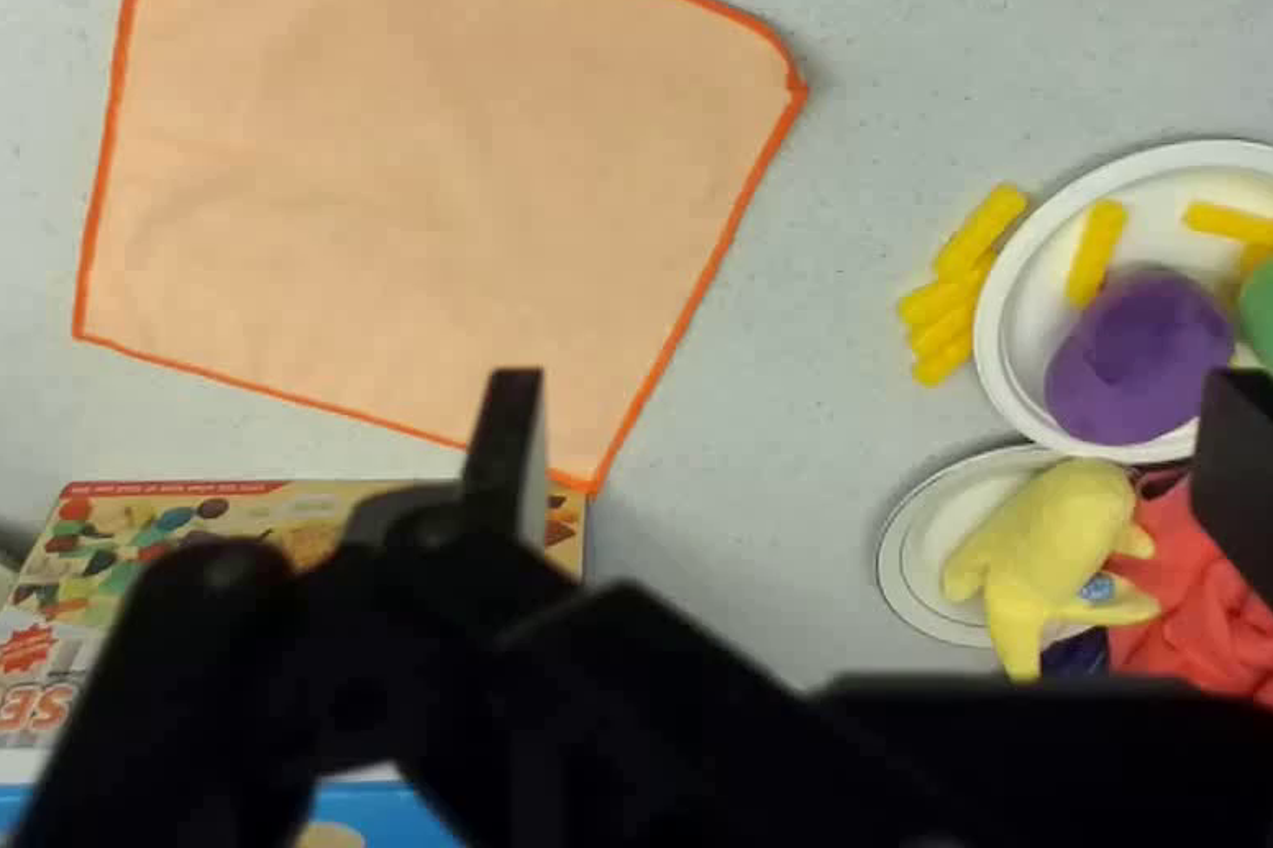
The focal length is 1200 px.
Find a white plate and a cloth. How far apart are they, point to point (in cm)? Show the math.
White plate: at (1254, 177), depth ~ 52.4 cm
Cloth: at (445, 123), depth ~ 52.7 cm
Difference across the image ~ 35.3 cm
Depth difference = 52.7 - 52.4 = 0.3 cm
Distance = sqrt(difference across the image**2 + depth difference**2) = sqrt(35.3**2 + 0.3**2) = 35.3 cm
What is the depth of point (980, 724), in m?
0.09
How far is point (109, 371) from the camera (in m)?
0.61
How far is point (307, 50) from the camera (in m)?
0.51
